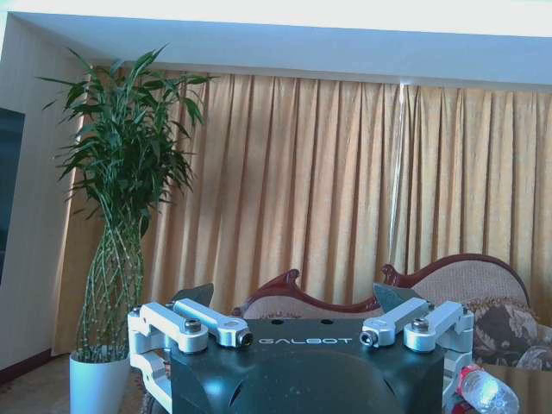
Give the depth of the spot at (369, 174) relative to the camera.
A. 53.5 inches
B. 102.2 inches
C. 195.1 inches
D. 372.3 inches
B.
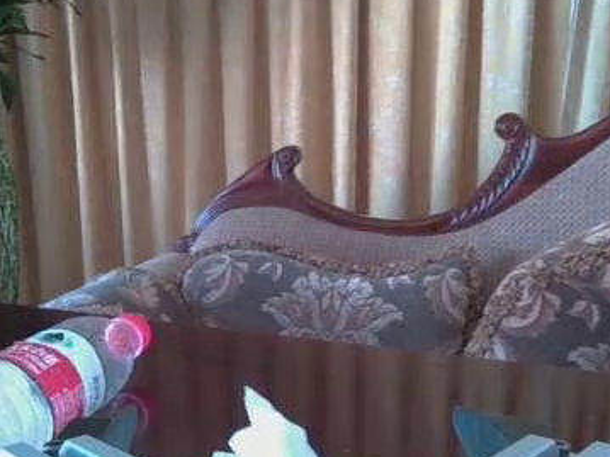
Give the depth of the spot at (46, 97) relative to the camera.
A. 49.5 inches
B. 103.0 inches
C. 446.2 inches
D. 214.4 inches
B.
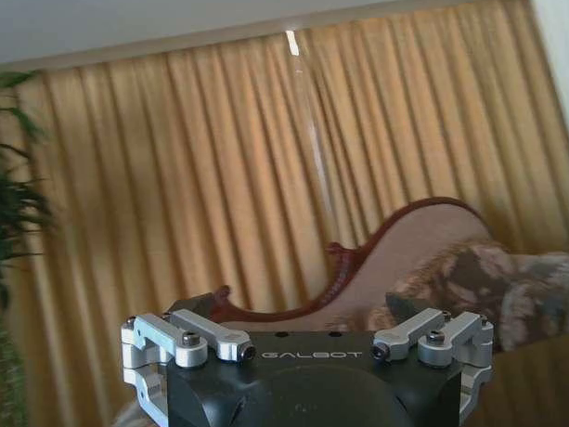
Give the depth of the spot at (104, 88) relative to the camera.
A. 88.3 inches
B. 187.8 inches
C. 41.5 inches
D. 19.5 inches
A.
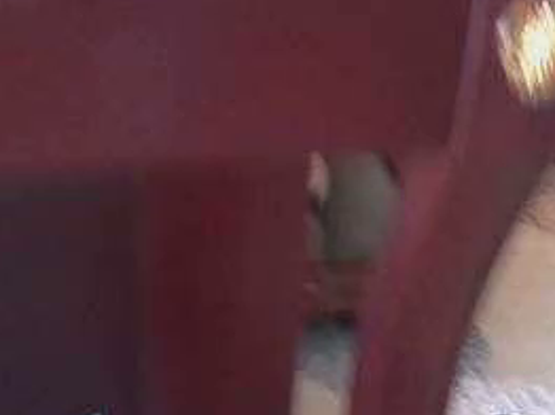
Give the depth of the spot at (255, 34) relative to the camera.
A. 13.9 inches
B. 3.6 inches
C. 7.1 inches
A.
